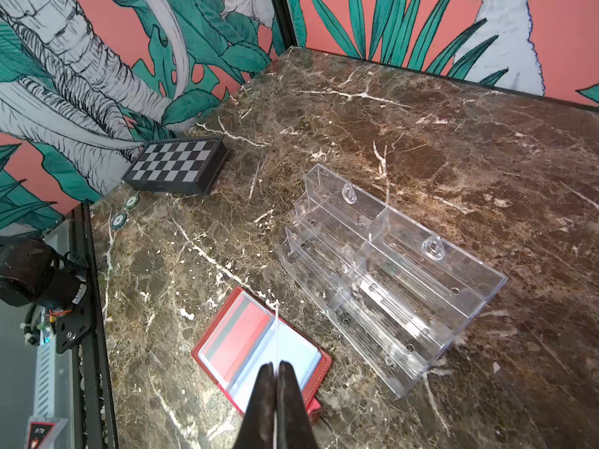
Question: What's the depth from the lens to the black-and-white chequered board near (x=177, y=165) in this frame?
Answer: 51.8 cm.

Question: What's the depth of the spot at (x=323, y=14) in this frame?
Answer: 63.0 cm.

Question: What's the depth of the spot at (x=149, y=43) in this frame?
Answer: 56.7 cm.

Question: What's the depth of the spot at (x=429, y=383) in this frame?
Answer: 24.8 cm.

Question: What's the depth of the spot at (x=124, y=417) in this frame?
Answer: 30.0 cm.

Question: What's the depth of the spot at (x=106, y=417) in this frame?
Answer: 30.5 cm.

